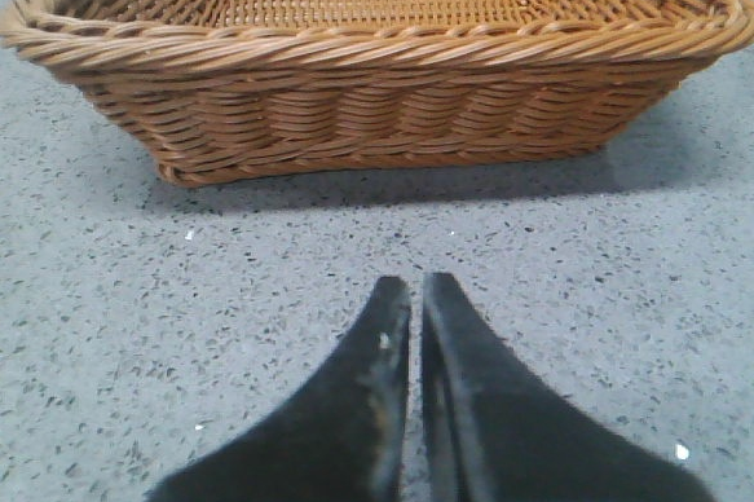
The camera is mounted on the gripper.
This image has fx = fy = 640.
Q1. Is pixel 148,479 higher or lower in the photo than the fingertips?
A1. Pixel 148,479 is lower in the photo.

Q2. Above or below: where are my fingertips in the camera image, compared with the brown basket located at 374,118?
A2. The fingertips appear below the brown basket located at 374,118 in the camera image.

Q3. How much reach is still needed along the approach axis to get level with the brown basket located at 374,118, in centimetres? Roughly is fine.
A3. About 11 cm.

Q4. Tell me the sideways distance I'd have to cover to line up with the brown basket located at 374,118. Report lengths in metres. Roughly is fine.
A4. That's 0.01 m left.

